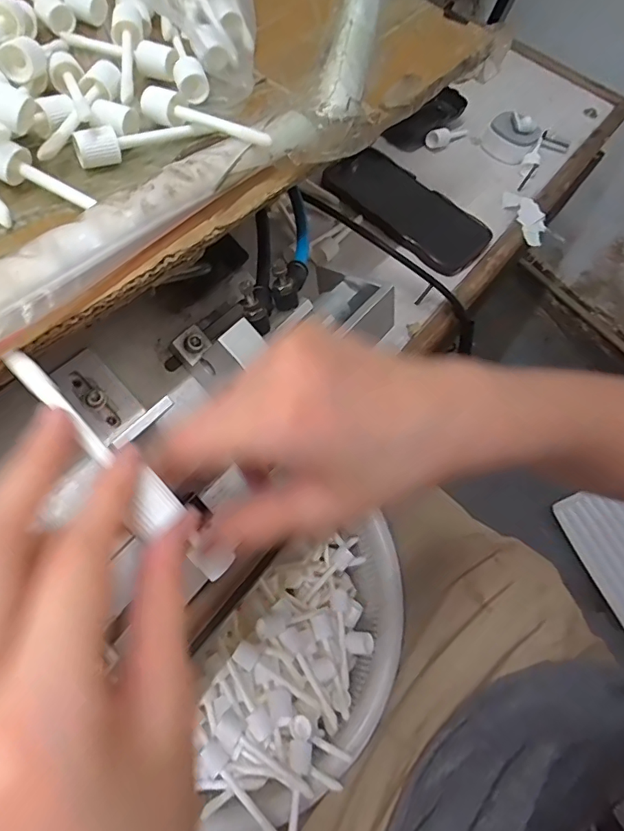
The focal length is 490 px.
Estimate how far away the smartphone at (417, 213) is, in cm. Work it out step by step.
Edge pixels: (338, 162), (475, 260)
Real size across the view: about 16.5 cm
Size in the image = sqrt((475 - 338)^2 + (260 - 162)^2) = 168 px
Distance = focal length * real size / size in the image = 490 * 16.5 / 168 = 48.1 cm
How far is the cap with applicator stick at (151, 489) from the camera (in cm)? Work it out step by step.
Edge pixels: (18, 351), (161, 534)
Real size across the view: about 7.9 cm
Size in the image = sqrt((161 - 18)^2 + (534 - 351)^2) = 232 px
Distance = focal length * real size / size in the image = 490 * 7.9 / 232 = 16.7 cm
